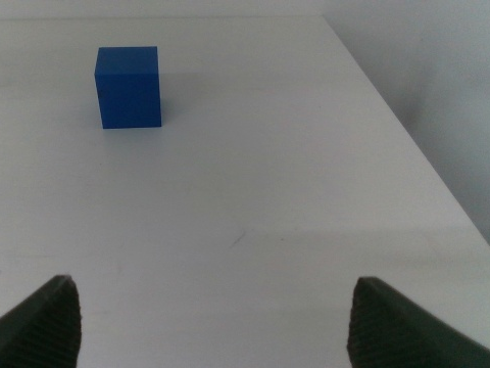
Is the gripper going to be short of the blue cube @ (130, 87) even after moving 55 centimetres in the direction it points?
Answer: no
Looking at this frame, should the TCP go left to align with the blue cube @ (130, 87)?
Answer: yes
